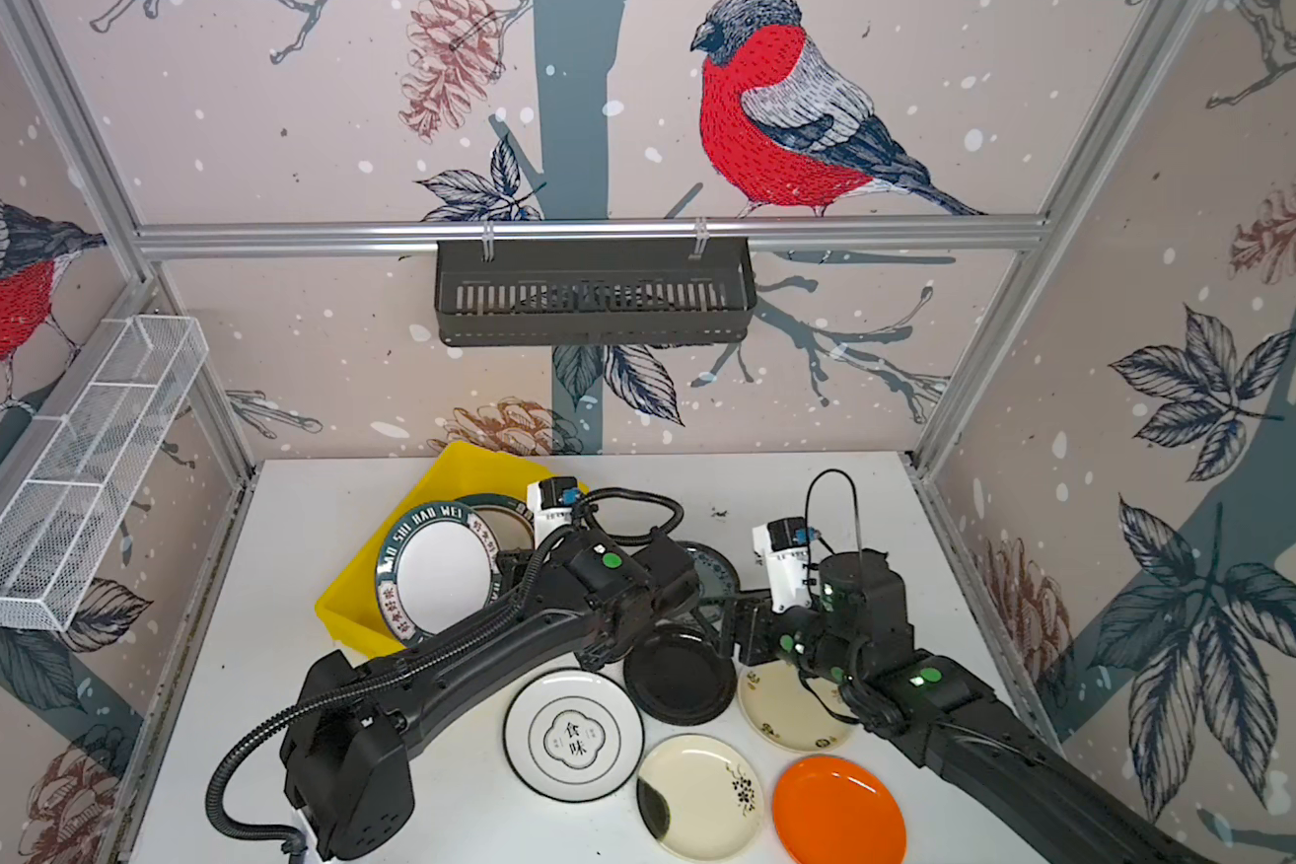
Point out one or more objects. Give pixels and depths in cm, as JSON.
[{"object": "black glossy plate", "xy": [680, 673], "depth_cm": 96.5}, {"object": "cream plate black brushstroke", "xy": [699, 797], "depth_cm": 86.6}, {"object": "white plate green clover motif", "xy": [573, 734], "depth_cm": 92.0}, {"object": "white wire mesh basket", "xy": [105, 415], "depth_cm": 87.2}, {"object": "orange plate", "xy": [845, 825], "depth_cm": 83.8}]
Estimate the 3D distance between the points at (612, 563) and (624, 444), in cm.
71.9
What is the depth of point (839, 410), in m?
1.225
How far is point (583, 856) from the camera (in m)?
0.824
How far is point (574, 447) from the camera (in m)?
1.282
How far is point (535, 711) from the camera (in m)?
0.938
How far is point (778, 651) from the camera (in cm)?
70.7
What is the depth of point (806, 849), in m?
0.820
